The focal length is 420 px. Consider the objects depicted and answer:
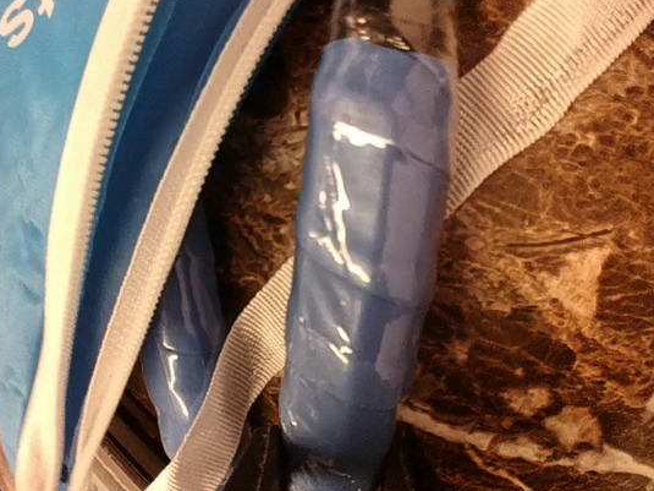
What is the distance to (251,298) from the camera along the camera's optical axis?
111mm

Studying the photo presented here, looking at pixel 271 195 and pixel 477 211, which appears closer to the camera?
pixel 477 211

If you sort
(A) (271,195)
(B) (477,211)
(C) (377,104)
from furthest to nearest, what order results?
1. (A) (271,195)
2. (B) (477,211)
3. (C) (377,104)

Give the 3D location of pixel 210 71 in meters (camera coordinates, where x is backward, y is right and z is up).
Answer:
(-0.071, -0.022, 0.032)

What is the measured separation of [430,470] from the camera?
0.237 feet

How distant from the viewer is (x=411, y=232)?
6.3cm

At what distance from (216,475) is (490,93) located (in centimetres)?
12.6

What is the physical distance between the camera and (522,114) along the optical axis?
0.073 meters

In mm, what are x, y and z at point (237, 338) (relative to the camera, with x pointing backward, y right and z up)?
(-114, -25, -26)

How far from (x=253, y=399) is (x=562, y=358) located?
8.4cm

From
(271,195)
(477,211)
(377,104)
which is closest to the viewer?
(377,104)

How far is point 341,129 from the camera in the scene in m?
0.062

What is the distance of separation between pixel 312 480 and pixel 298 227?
5.2 centimetres

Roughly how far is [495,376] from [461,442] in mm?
20

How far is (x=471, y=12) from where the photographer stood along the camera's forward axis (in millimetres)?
73

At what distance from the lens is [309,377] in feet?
0.238

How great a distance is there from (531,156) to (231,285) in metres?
0.082

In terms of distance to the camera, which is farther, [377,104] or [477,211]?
[477,211]

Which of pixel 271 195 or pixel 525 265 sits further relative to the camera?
pixel 271 195

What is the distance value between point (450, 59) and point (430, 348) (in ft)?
0.200

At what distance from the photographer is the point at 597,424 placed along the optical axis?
2.95 inches

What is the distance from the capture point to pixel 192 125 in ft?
0.244

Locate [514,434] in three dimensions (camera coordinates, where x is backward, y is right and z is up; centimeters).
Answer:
(-8.4, 4.3, -4.4)
